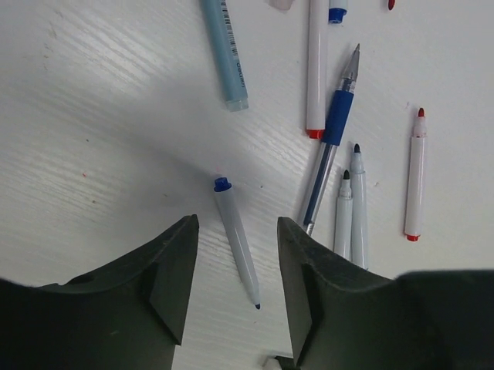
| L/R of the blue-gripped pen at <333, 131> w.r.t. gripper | Right |
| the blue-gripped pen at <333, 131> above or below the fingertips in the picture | Above |
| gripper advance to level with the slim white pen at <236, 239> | 0.6 centimeters |
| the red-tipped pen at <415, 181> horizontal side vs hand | Right |
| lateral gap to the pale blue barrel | Left by 0.4 centimeters |
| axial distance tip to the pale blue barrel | 5.4 centimeters |
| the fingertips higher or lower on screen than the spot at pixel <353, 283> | Higher |
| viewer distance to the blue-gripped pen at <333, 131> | 16.5 centimeters |
